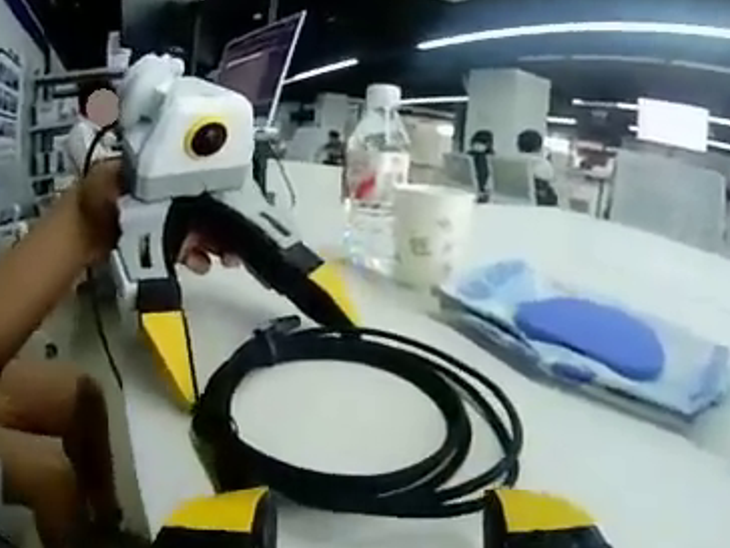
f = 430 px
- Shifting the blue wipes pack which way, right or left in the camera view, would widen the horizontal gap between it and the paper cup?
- right
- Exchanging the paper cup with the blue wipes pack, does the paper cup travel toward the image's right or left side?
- right
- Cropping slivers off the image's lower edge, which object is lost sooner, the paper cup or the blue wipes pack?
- the blue wipes pack
